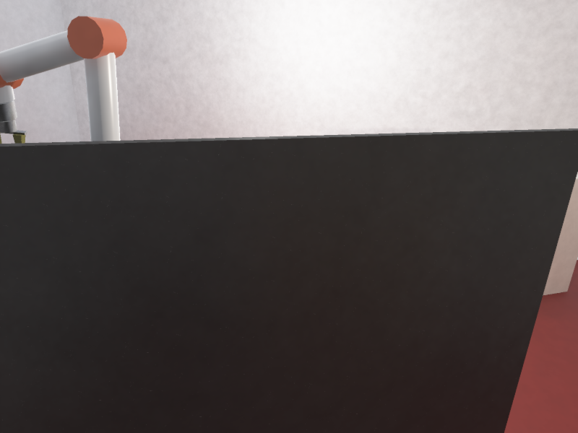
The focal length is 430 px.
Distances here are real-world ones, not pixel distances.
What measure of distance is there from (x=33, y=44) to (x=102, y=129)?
242 millimetres

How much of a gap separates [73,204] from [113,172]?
7.8cm

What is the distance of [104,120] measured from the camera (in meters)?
1.068

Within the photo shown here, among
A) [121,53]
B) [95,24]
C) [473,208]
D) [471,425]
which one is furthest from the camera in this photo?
[471,425]

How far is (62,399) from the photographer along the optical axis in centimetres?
77.1

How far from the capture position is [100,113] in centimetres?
106.0

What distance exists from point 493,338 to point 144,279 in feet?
2.737

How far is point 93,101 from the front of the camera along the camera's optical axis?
3.442ft

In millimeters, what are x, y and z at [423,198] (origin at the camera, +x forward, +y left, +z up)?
(846, -262, 35)

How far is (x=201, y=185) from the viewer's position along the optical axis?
707 mm

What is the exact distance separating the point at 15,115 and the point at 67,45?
0.276 meters

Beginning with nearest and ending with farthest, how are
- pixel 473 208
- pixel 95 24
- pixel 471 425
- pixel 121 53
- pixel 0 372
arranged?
pixel 0 372, pixel 473 208, pixel 95 24, pixel 121 53, pixel 471 425

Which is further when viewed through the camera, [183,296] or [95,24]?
[95,24]

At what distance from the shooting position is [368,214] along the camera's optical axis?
0.822 m

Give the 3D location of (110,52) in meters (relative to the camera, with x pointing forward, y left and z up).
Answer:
(1.027, 0.422, 0.390)

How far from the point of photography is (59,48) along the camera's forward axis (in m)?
1.010

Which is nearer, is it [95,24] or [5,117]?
[95,24]

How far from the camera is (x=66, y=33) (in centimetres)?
100.7

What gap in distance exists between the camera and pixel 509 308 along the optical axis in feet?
3.400

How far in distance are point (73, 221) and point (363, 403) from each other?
74.2 cm

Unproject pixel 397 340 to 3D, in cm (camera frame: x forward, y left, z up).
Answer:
(96.5, -24.2, -27.8)

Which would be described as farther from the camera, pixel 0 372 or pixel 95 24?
pixel 95 24

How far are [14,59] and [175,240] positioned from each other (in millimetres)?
690
